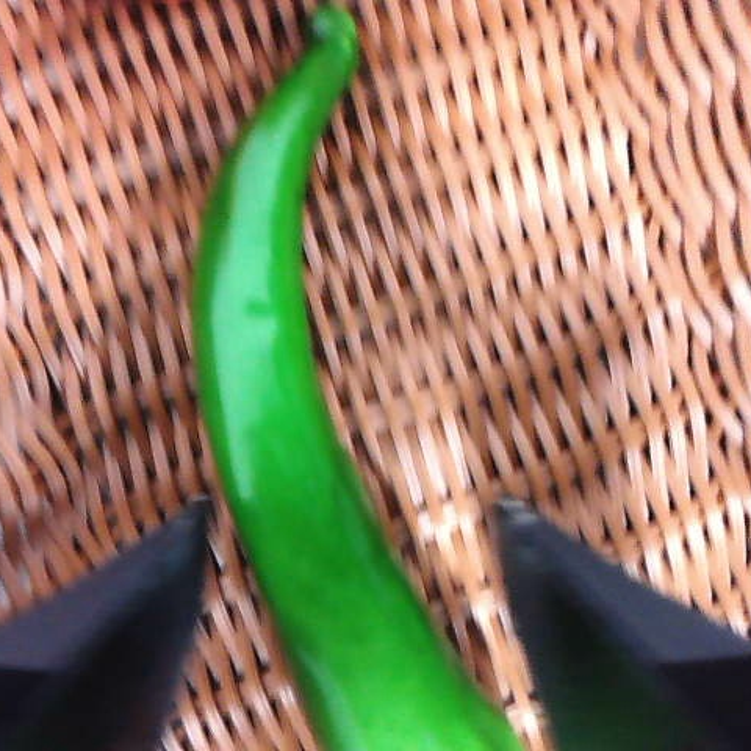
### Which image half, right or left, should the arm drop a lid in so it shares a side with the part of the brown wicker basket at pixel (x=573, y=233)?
Right

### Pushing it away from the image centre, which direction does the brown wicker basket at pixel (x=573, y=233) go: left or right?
Right

